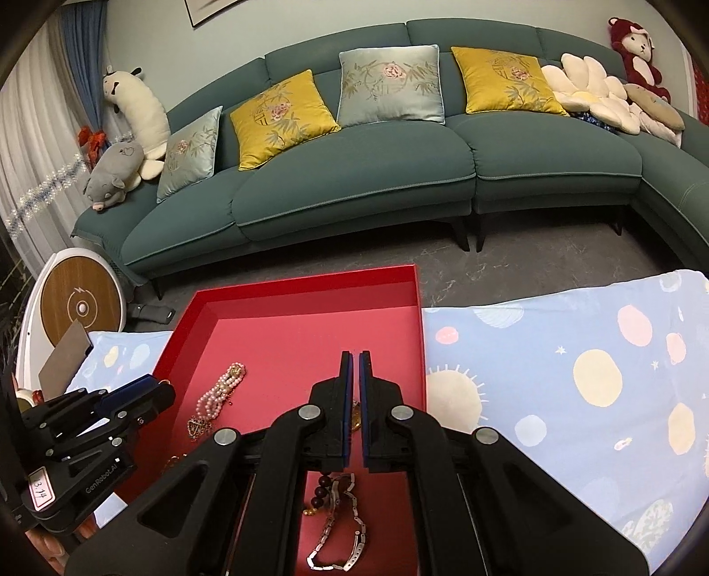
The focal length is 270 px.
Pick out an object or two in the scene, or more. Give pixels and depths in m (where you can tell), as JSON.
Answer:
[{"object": "silver link bracelet", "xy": [341, 523]}, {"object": "cloth", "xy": [576, 377], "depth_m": 0.151}, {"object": "red tray", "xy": [310, 284], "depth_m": 0.247}, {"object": "pearl bracelet", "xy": [220, 390]}]

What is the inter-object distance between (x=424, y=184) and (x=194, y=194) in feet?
2.765

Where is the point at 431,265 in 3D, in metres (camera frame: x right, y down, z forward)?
(0.249, -0.071, 0.860)

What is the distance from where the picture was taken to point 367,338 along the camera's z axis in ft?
0.775

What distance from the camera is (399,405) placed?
8.7cm

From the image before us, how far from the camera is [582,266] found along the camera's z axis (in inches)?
26.13

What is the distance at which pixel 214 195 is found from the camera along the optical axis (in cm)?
81.2

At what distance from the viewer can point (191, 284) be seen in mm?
1177

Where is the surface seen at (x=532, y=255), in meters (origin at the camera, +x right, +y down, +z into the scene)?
(0.590, -0.105, 0.765)

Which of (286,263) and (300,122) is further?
(286,263)

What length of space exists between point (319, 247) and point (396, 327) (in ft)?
2.932

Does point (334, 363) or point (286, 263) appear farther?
point (286, 263)

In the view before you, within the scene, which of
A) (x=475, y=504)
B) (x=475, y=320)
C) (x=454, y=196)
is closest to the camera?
(x=475, y=504)

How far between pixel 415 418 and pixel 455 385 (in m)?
0.125

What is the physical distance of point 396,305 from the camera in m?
0.250

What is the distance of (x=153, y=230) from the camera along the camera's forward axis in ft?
2.750

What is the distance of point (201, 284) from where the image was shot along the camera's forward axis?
1.150m

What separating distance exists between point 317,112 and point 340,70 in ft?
1.023
